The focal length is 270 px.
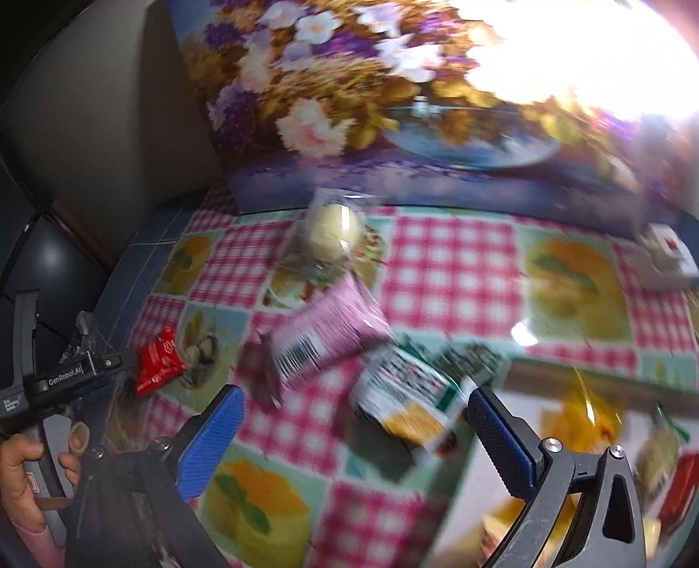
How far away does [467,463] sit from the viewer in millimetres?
148

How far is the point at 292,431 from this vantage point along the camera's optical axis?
192mm

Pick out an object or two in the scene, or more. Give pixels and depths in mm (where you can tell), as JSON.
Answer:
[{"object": "green-and-white packet", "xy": [406, 393], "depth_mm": 159}, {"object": "box", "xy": [515, 417]}, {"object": "pink packet", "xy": [332, 337], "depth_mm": 185}, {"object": "yellow packet", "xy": [586, 415]}, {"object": "pale round snack", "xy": [332, 232], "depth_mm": 229}]

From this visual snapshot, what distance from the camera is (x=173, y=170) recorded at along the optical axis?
44.4cm

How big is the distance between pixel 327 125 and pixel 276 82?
0.253ft

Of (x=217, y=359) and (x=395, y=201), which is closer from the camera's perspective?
(x=217, y=359)

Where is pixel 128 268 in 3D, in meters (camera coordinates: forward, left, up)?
(0.433, 0.497, 0.087)

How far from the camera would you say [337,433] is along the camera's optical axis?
0.18 metres

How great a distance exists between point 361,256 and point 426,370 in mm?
132

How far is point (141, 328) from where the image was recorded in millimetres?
314

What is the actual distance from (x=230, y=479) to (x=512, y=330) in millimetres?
266

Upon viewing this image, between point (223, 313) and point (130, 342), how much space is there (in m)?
0.21

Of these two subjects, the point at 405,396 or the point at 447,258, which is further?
the point at 447,258

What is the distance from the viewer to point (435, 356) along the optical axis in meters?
0.19

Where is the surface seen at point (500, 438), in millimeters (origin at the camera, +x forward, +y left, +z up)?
(75, -50, -45)

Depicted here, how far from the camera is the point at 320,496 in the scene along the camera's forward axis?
162mm

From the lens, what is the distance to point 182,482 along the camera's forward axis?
0.170 ft

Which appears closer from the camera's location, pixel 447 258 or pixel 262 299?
pixel 447 258
